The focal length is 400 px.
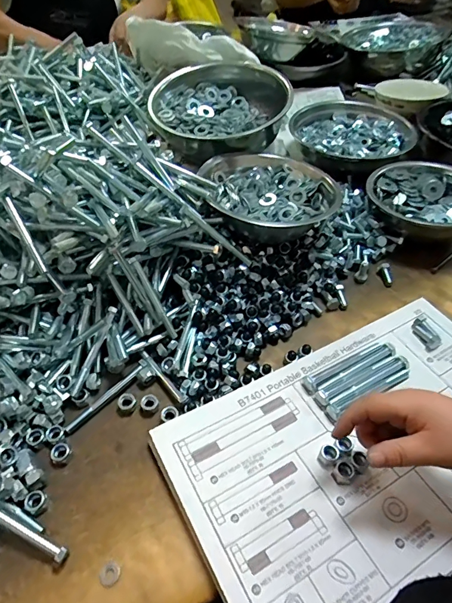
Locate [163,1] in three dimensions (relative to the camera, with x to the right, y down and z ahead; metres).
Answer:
(-0.184, -0.879, 1.180)

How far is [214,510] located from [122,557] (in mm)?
86

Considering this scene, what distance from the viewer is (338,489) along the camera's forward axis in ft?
1.205

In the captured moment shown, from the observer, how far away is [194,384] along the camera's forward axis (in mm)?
441

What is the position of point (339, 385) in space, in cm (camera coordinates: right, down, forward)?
(12.2, 9.0, 43.4)

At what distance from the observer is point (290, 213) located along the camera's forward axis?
1.754 ft

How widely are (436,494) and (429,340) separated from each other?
178 millimetres

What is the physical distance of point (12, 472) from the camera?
0.370 m

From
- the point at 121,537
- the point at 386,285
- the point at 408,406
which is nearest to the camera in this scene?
the point at 408,406

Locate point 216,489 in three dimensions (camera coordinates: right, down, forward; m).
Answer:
(-0.009, 0.169, 0.362)

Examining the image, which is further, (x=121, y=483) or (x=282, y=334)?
(x=282, y=334)

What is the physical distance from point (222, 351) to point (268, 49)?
2.703 ft

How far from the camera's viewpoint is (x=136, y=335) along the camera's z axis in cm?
46.8

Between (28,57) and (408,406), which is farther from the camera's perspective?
(28,57)

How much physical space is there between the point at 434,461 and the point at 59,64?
0.809 metres

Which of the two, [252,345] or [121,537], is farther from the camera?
[252,345]

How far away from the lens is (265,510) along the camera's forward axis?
1.160ft

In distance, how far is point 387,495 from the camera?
36.4cm

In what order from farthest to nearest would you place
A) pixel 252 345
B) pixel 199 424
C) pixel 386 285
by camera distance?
pixel 386 285, pixel 252 345, pixel 199 424

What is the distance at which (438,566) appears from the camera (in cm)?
32.6

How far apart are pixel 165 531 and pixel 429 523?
9.02 inches

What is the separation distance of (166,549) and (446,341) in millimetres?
377

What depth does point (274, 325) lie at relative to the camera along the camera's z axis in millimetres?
489
